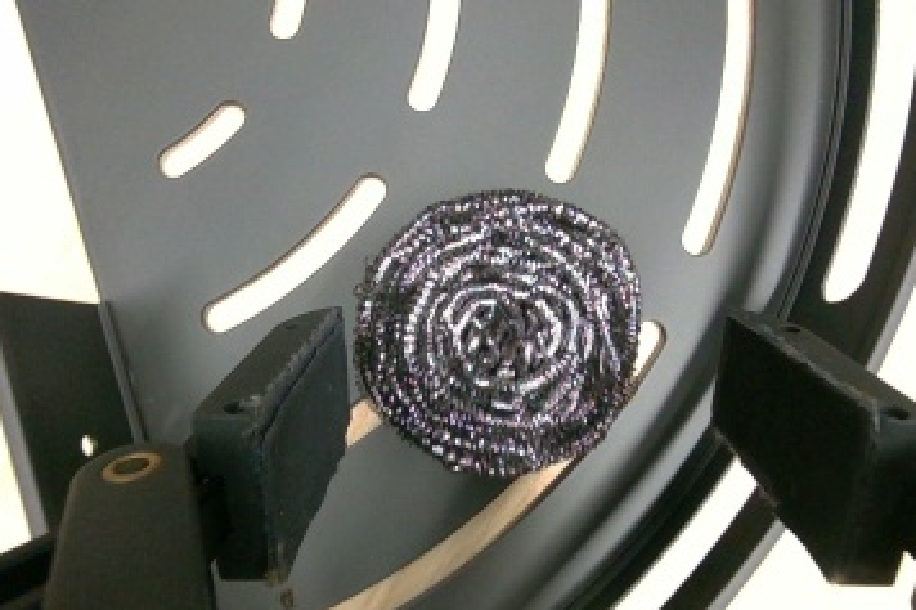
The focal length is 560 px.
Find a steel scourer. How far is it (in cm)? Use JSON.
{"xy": [500, 333], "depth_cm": 10.3}
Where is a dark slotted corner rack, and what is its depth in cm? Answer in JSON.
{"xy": [132, 65], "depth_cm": 14.5}
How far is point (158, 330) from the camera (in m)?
0.140
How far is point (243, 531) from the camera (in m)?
0.068
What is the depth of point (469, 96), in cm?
14.9
